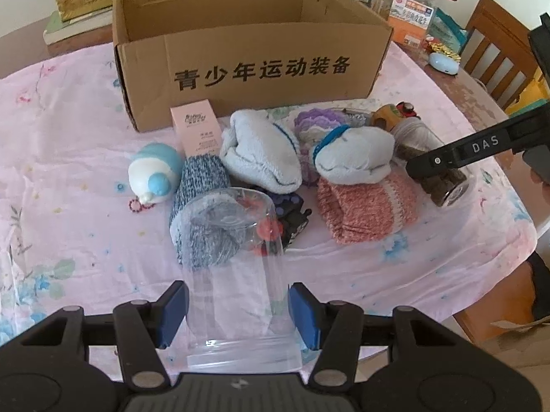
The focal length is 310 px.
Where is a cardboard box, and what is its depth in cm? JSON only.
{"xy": [237, 39], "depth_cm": 24.3}
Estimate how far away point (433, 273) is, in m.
0.23
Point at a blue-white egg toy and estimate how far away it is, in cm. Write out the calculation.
Position in the image: (156, 168)
Edge pixels: (147, 204), (161, 143)
Size in the image = sqrt((161 - 147)^2 + (204 - 143)^2) = 63 px
Actual size ≈ 5.1 cm
Depth = focal length * actual size / size in the image = 310 * 5.1 / 63 = 25.1 cm
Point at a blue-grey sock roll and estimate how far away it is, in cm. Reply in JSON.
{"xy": [204, 172], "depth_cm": 21.7}
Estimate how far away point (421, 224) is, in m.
0.26
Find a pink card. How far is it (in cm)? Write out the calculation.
Position in the image: (195, 122)
Edge pixels: (178, 135), (219, 125)
Size in the image = sqrt((219 - 178)^2 + (135 - 125)^2) = 42 px
Actual size ≈ 3.7 cm
Depth = focal length * actual size / size in the image = 310 * 3.7 / 42 = 27.3 cm
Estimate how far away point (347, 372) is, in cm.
6.1
